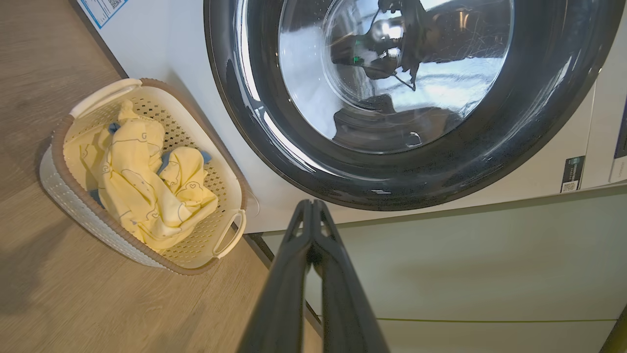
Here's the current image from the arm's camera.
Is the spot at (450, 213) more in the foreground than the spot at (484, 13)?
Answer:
no
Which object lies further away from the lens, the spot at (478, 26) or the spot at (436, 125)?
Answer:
the spot at (436, 125)
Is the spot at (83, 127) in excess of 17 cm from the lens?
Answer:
yes
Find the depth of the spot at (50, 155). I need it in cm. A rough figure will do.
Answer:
27 cm
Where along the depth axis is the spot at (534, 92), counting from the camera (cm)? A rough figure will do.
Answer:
29 cm
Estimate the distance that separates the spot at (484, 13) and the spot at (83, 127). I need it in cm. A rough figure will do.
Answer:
56 cm
